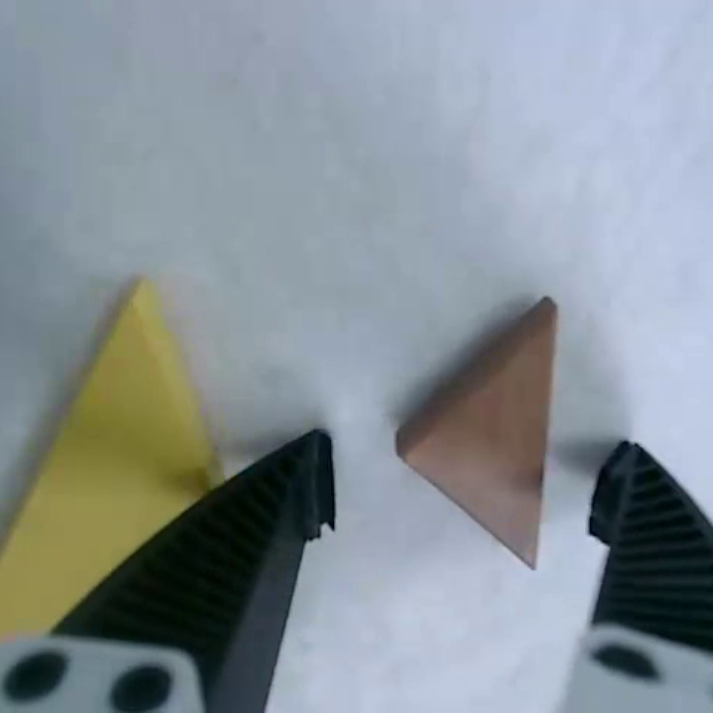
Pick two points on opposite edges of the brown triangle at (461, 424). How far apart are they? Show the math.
True size ~ 2.3 cm
Opposite edges: (409, 420), (548, 432)
Apparent size = sqrt((548 - 409)**2 + (432 - 420)**2) = 140 px
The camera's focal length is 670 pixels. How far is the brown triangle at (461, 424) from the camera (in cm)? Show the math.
Depth = focal length * true size / apparent size = 670 * 2.3 / 140 = 11.0 cm
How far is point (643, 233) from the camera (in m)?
0.102
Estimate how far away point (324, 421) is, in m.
0.111
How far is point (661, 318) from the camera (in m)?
0.106
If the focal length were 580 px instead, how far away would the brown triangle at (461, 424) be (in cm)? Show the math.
Depth = focal length * true size / apparent size = 580 * 2.3 / 140 = 9.5 cm
